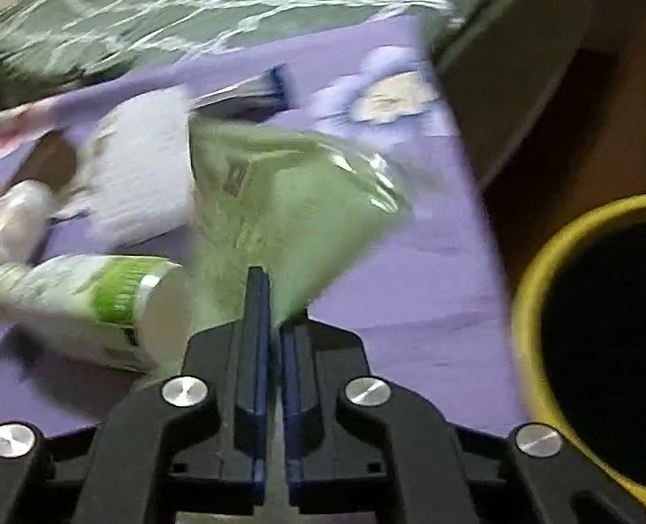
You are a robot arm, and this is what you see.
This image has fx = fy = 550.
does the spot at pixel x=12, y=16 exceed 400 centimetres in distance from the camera No
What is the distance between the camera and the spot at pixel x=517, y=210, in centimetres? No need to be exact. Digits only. 139
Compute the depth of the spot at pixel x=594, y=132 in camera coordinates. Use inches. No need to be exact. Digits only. 60
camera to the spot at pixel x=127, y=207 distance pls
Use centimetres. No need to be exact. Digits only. 32
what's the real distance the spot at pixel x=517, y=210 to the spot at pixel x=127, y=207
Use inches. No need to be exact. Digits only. 49
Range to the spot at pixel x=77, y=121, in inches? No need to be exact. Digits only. 21
